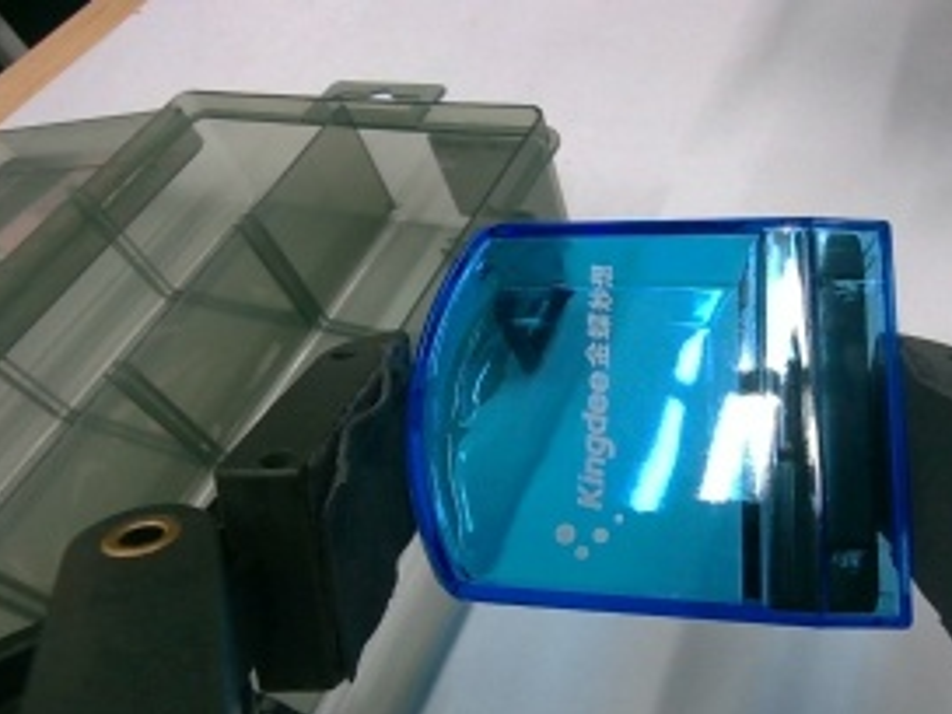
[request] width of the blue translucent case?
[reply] 6.0 cm
